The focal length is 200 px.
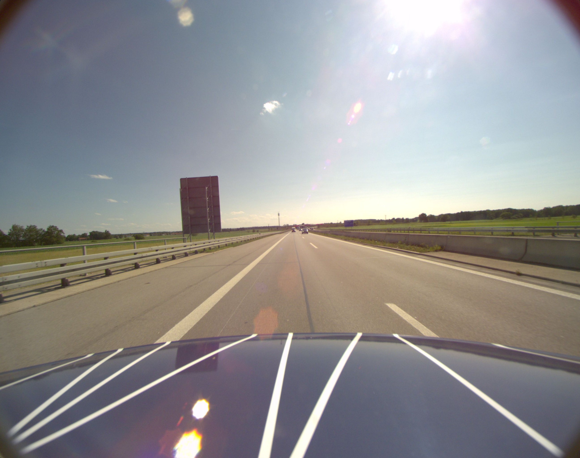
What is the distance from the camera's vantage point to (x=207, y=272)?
8347 millimetres

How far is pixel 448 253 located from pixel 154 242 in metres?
15.2

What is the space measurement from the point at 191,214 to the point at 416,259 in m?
19.5

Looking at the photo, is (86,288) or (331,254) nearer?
(86,288)

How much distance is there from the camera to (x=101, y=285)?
6.48 m

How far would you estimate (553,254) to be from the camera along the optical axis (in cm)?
616

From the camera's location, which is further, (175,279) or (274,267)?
(274,267)

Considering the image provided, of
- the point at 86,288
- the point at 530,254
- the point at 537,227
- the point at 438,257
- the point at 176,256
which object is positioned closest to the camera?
the point at 86,288

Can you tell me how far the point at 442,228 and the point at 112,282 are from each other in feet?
116

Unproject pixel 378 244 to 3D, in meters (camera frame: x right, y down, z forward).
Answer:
(7.08, 1.10, 16.45)

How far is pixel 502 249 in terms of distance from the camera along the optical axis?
303 inches

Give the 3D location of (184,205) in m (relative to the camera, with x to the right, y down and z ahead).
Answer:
(-10.70, -2.60, 20.52)

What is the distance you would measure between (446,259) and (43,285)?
13.5 meters

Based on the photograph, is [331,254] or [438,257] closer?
[438,257]

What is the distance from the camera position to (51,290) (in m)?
6.02

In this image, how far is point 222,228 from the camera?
2049 centimetres

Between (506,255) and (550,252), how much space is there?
1.27 meters

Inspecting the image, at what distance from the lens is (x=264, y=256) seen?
12.7 meters

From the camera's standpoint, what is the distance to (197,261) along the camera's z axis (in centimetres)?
1128

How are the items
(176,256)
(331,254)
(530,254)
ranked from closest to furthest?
(530,254) → (176,256) → (331,254)

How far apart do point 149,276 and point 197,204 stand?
14.0 meters

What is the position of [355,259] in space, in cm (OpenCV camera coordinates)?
(330, 142, 1047)

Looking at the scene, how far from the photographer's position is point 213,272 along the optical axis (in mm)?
8238
